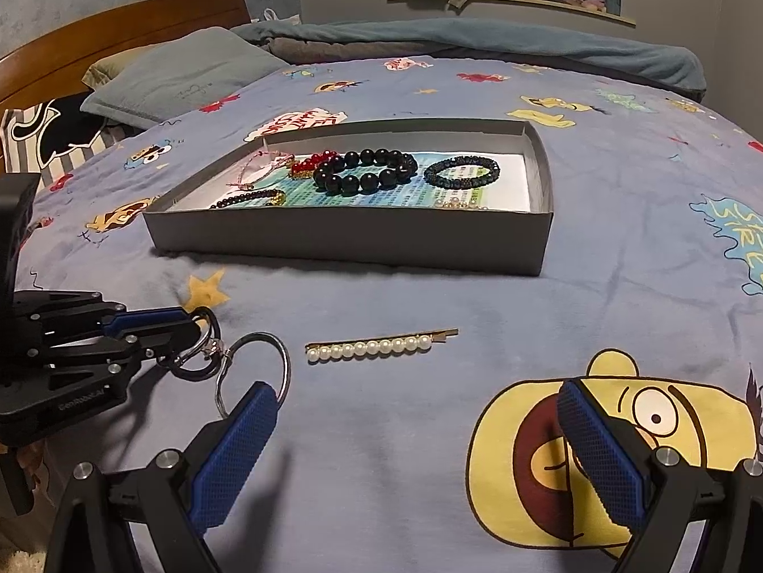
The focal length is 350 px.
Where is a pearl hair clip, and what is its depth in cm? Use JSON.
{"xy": [400, 343], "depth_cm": 14.9}
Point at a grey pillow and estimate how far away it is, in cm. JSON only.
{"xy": [186, 74], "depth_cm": 73.5}
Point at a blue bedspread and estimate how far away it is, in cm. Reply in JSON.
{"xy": [404, 514], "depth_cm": 10.5}
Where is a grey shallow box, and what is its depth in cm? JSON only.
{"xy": [388, 235], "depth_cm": 17.3}
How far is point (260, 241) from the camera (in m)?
0.198
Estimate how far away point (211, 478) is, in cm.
6.3
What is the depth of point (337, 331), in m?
0.160
